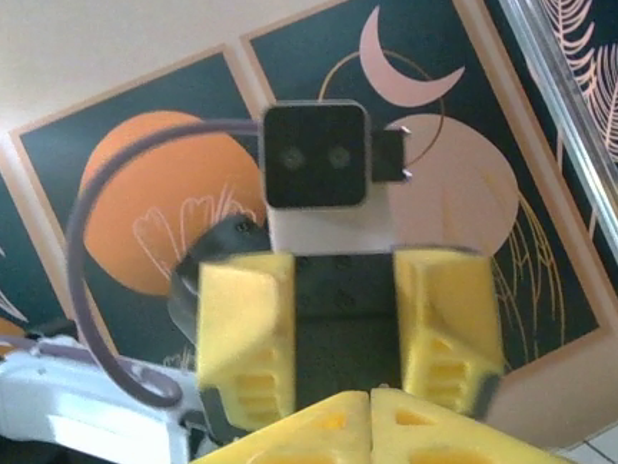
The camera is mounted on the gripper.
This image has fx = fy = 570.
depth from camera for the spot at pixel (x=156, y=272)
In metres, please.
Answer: 0.826 metres.
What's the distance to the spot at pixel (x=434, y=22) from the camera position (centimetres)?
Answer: 83.0 centimetres.
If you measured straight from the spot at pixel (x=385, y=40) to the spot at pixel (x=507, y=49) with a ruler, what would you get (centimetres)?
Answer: 18.8 centimetres.
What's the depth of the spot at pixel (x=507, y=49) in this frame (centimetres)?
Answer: 83.1 centimetres.
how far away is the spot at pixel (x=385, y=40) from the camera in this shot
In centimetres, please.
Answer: 83.0 centimetres.
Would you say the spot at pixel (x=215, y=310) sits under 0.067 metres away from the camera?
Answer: No.
